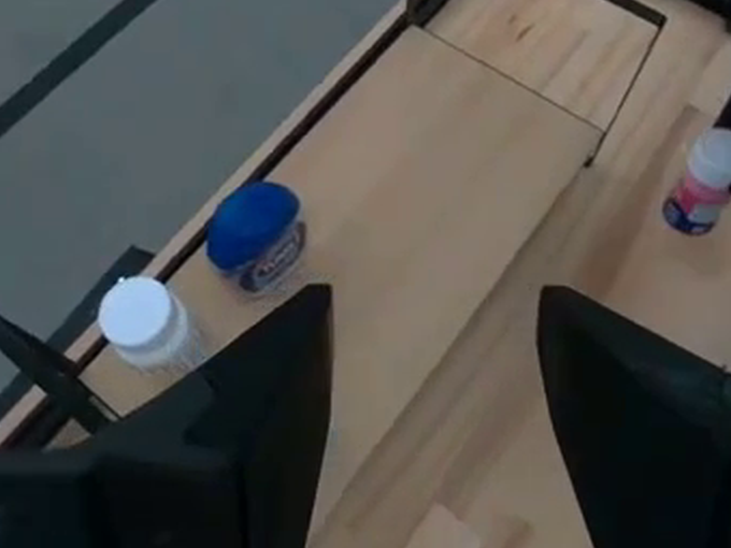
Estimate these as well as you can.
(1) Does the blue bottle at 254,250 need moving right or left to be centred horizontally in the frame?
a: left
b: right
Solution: b
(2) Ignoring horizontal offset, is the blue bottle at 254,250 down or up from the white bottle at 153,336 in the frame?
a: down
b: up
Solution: b
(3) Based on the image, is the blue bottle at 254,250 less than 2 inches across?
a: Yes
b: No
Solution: b
